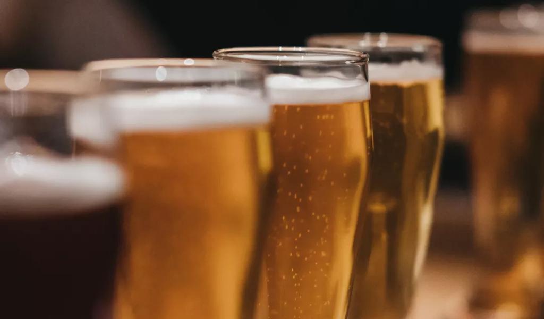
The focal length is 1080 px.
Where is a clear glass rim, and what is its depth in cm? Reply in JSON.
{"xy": [171, 71], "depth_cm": 42.0}
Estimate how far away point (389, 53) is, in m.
0.56
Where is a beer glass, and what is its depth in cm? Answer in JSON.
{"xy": [397, 166], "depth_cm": 55.6}
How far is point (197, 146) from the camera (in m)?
0.40
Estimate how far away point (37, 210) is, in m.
0.33
